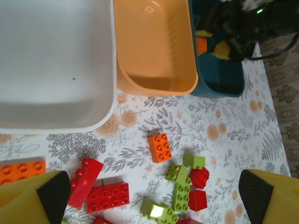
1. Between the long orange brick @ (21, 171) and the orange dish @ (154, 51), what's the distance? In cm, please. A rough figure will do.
30
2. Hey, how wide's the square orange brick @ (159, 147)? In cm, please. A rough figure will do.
4
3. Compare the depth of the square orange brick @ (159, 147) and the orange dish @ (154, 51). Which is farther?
orange dish
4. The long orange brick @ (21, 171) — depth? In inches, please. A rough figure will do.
9
